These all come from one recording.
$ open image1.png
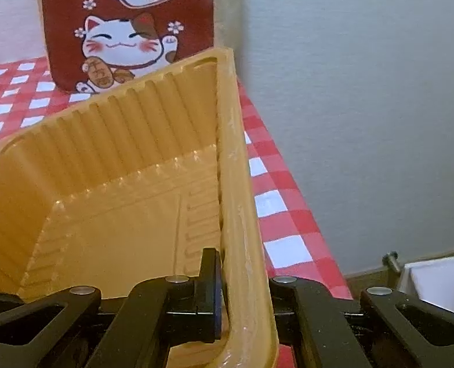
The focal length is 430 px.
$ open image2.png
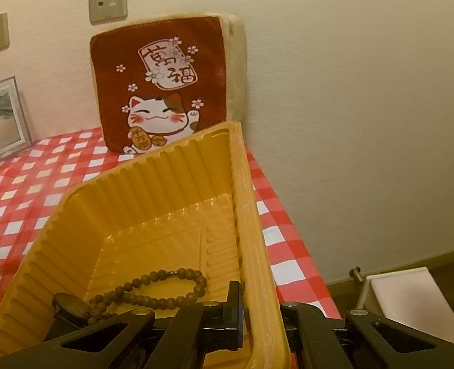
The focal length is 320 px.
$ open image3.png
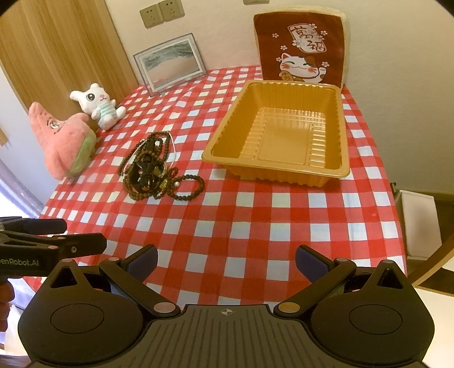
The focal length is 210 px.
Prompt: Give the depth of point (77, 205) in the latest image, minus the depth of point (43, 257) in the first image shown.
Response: 0.131 meters

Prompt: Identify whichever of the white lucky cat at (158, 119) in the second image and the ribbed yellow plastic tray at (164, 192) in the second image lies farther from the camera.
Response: the white lucky cat

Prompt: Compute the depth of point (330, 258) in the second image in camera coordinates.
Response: about 1.069 meters

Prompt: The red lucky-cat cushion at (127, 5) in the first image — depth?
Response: about 0.476 meters

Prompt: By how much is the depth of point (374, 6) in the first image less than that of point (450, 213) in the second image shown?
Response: 0.331 meters

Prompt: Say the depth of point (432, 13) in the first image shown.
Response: about 0.778 meters

